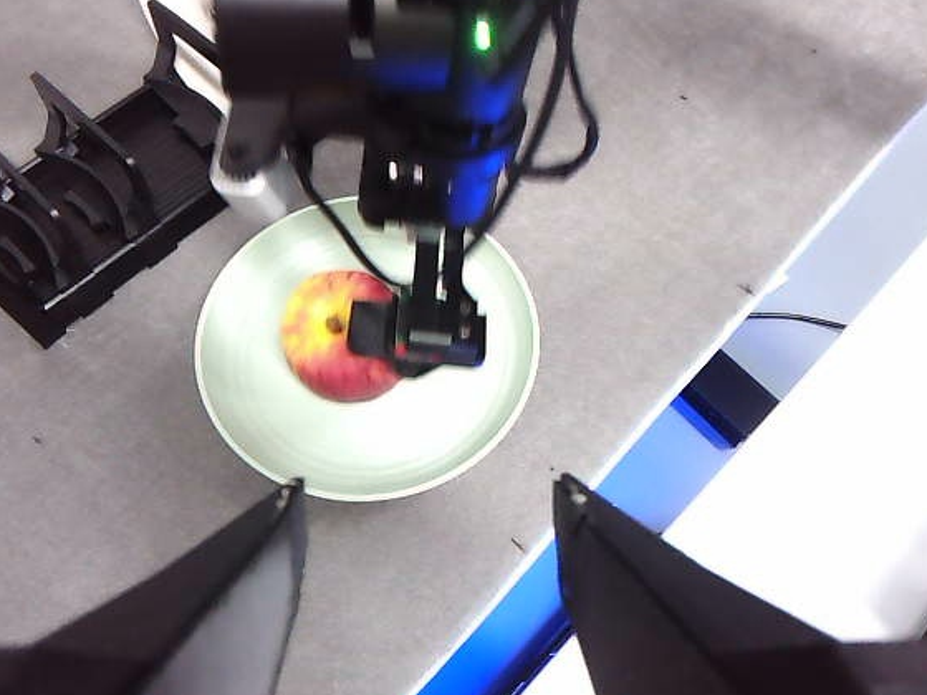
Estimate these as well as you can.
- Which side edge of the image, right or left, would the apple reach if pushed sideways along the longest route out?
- Right.
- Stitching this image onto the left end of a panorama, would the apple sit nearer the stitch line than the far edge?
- No.
